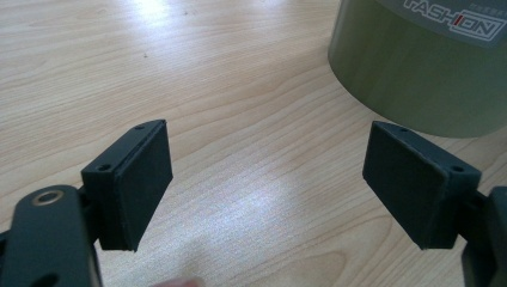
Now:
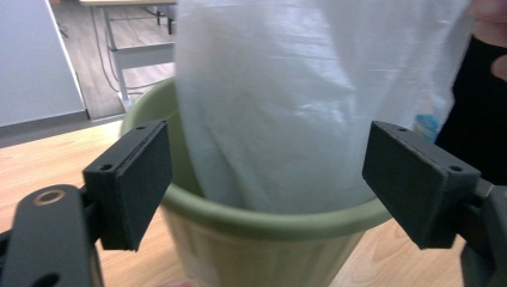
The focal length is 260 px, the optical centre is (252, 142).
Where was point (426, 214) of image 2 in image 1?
on the gripper
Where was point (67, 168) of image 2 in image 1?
out of view
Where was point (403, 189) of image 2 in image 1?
on the gripper
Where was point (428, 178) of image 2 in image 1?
on the gripper
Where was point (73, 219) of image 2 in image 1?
on the gripper
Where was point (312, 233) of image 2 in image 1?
out of view
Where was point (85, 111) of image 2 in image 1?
out of view
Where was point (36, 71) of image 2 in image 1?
out of view
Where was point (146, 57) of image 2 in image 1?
out of view
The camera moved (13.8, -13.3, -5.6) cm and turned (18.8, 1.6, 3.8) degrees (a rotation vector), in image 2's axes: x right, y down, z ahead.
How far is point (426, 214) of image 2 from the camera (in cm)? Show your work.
Match in image 1: it moves with the camera, so can't triangulate
Depth by eye ≈ 7.5 cm
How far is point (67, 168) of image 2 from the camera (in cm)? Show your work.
Match in image 1: out of view, so can't triangulate
Depth by eye ≈ 42.3 cm
